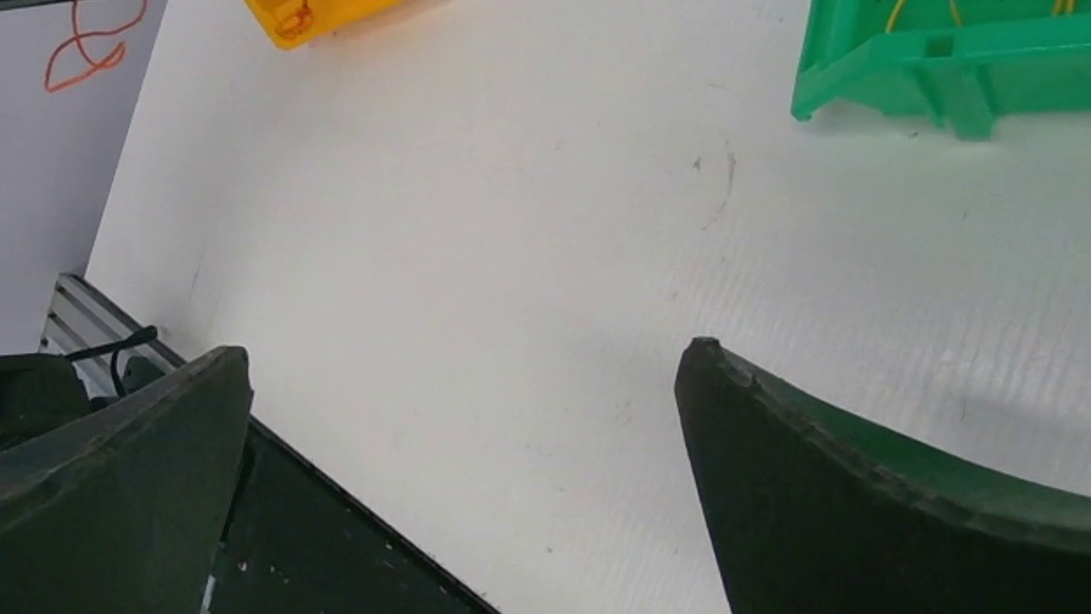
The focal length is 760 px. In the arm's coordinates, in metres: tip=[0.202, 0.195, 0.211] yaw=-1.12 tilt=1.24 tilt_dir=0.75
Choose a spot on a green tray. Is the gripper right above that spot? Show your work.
Green tray: pixel (1023, 56)
Going straight down, the gripper lands at: (796, 404)
Error right in the image: about 0.093 m
Error up in the image: about 0.083 m
Image right, in the arm's axes = (cos(yaw), sin(yaw)) = (cos(-1.12), sin(-1.12)) = (0.436, -0.900)
Image up, in the arm's axes = (-sin(yaw), cos(yaw)) = (0.900, 0.436)
Move = error right * image right + error up * image up = 0.093 * (0.436, -0.900) + 0.083 * (0.900, 0.436) = (0.115, -0.048) m
Target = tip + move = (0.202, 0.195) + (0.115, -0.048) = (0.317, 0.147) m
Length of the move = sqrt(0.115^2 + (-0.048)^2) = 0.125 m
Lined up (within 0.02 m)? 0.125 >= 0.02, so no
